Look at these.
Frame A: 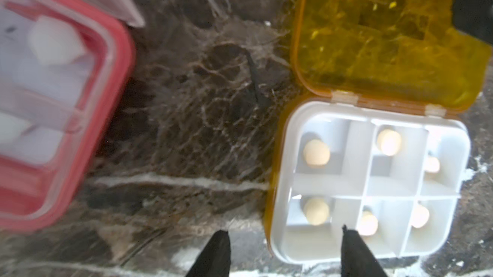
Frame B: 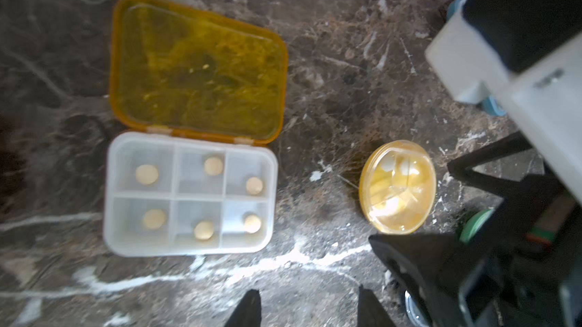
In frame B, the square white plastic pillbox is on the left.
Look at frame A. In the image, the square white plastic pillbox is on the right.
